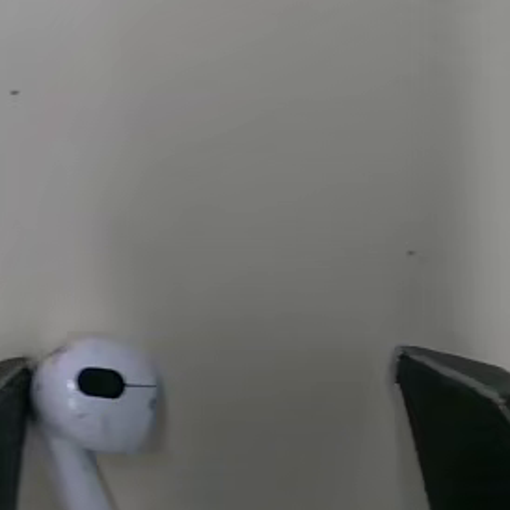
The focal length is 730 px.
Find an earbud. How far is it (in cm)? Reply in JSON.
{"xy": [95, 397], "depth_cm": 9.8}
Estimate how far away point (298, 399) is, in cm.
10.5
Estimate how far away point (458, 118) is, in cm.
10.1
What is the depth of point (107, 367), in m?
0.099
